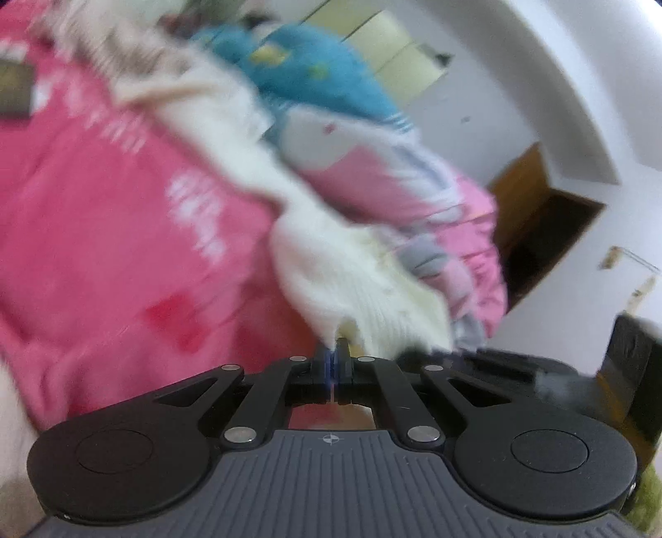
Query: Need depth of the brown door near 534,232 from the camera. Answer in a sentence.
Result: The depth at the brown door near 534,232 is 2.5 m.
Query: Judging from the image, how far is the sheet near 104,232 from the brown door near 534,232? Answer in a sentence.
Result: As the crow flies, the sheet near 104,232 to the brown door near 534,232 is 3.1 m.
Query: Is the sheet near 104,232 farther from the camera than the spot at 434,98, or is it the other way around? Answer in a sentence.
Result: Looking at the sheet near 104,232 and the spot at 434,98, the one further back is the spot at 434,98.
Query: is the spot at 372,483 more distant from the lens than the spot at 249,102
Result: No.
